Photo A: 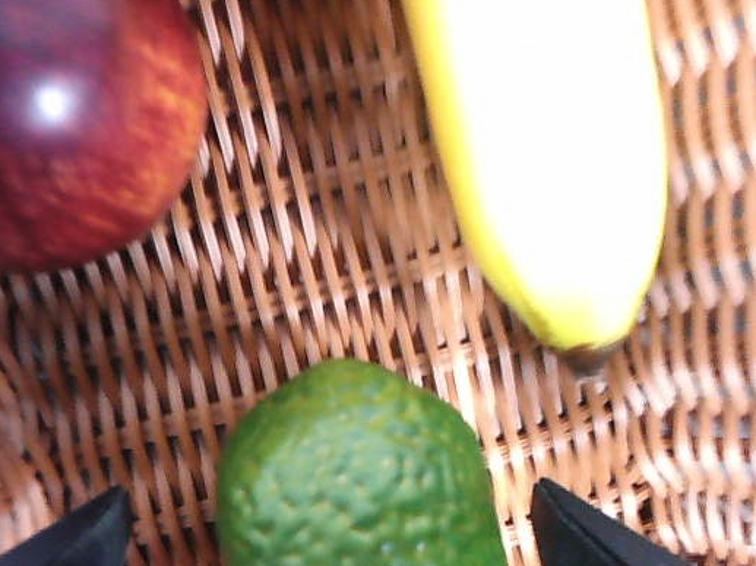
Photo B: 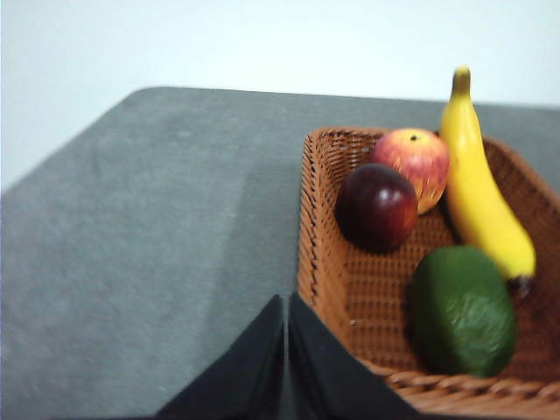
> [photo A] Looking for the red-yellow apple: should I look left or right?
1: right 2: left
2
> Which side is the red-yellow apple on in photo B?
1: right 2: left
1
